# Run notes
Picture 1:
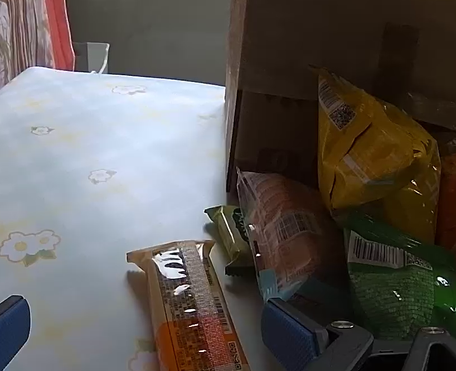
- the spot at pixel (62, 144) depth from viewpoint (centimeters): 39.5
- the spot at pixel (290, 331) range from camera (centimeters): 12.0
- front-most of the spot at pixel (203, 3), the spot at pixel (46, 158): spot at pixel (46, 158)
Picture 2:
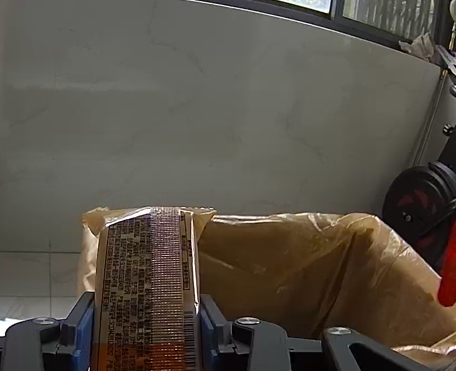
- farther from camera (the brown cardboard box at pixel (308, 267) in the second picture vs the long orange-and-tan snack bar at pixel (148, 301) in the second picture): brown cardboard box
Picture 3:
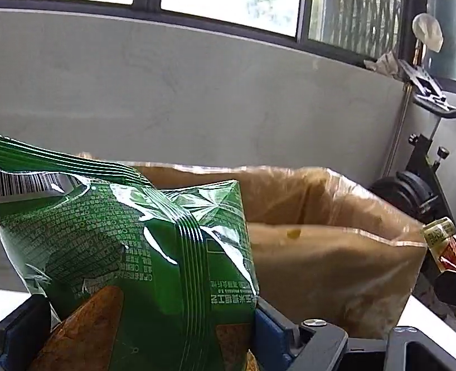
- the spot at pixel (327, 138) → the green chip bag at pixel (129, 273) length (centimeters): 187.4
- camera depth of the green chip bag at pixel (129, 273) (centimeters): 11.1
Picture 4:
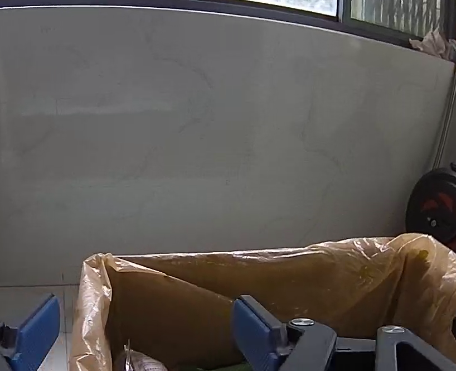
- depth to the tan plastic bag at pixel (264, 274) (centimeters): 31.8
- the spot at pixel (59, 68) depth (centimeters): 118.0
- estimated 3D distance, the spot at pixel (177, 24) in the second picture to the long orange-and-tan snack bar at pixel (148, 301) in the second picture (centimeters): 136.1
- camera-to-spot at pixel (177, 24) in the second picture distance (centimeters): 134.3
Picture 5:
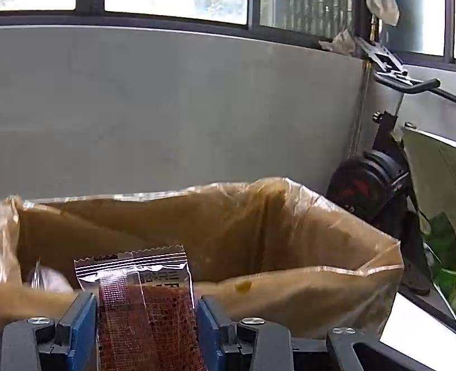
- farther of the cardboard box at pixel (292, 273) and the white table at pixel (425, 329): white table
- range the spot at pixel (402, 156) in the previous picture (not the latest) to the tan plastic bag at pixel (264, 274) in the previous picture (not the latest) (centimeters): 169.3
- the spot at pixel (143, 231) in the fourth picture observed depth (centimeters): 147.8
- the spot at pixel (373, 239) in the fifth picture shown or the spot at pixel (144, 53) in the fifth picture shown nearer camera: spot at pixel (373, 239) in the fifth picture shown
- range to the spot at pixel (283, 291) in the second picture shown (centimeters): 42.1
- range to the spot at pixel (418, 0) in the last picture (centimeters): 185.2
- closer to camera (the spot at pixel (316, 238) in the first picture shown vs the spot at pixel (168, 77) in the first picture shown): spot at pixel (316, 238) in the first picture shown
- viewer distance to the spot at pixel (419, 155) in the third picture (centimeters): 166.7
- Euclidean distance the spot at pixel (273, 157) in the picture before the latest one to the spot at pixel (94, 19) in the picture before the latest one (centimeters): 80.3
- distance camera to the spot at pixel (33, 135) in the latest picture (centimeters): 131.4
